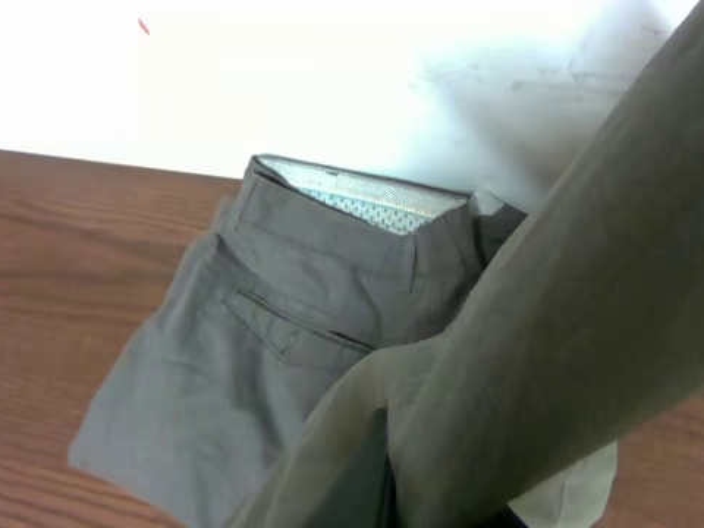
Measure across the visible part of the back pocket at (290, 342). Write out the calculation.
Real size ≈ 3.5 cm
Opposite edges: (282, 361), (302, 317)
Size in pixels = √((302 - 282)² + (361 - 317)²) = 48 px
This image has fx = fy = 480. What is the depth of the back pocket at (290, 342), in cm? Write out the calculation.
Depth = focal length × real size / size in pixels = 480 × 3.5 / 48 = 35.0 cm
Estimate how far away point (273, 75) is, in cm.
30.5
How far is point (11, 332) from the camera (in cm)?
40.7
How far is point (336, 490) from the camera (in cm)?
6.3
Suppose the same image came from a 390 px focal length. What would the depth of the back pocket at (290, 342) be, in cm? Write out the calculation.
Depth = focal length × real size / size in pixels = 390 × 3.5 / 48 = 28.4 cm
